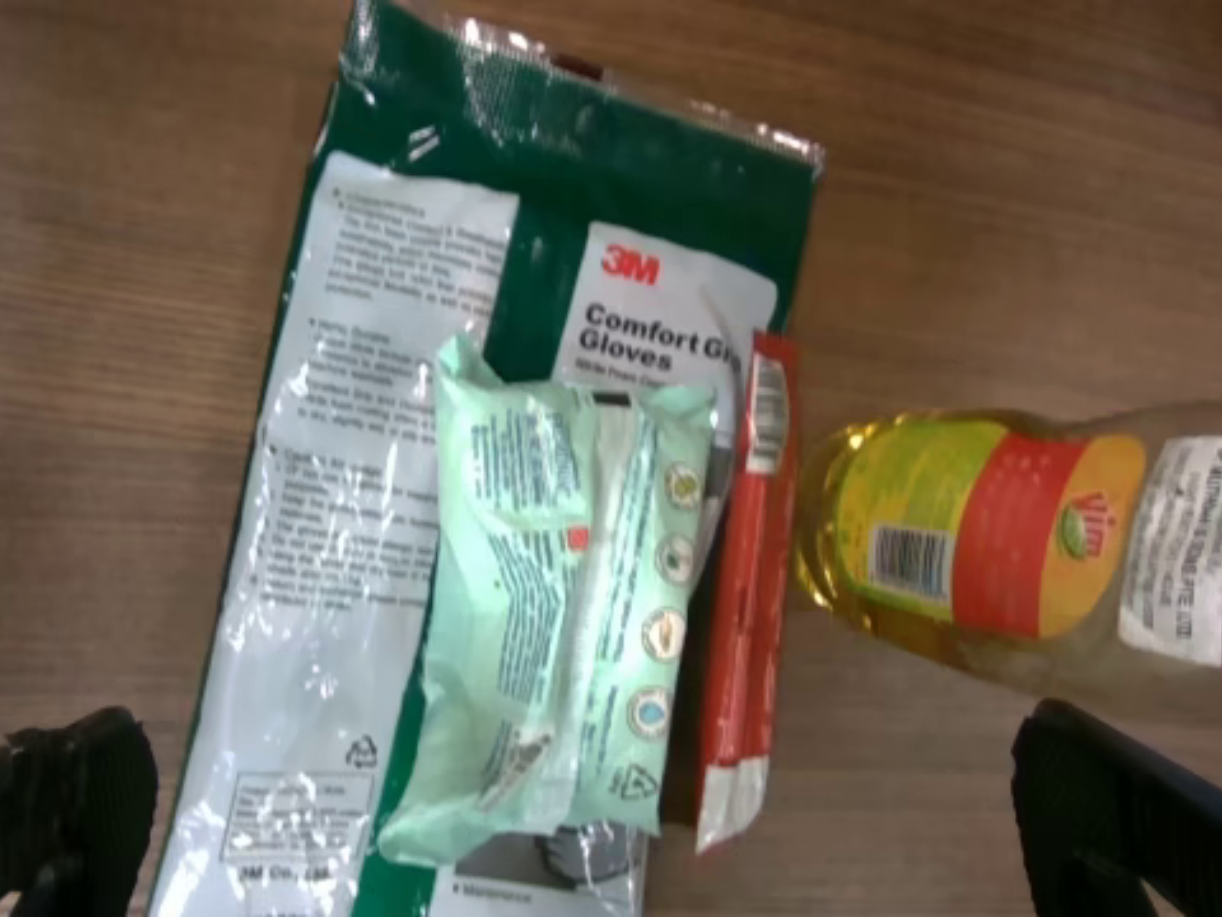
Question: Suppose we store range-from-camera for the slim red packet at (744, 648) and the yellow oil bottle at (1134, 561). Which gets the maximum of the two ranges, the yellow oil bottle at (1134, 561) or the slim red packet at (744, 648)?
Answer: the slim red packet

Question: Of the yellow oil bottle at (1134, 561) or the pale green wipes pack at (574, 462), which one would someone be wrong to call the one on the left in this photo?
Answer: the yellow oil bottle

Question: In a horizontally flipped copy of this photo, which side of the pale green wipes pack would the yellow oil bottle at (1134, 561) be on: left or right?
Answer: left

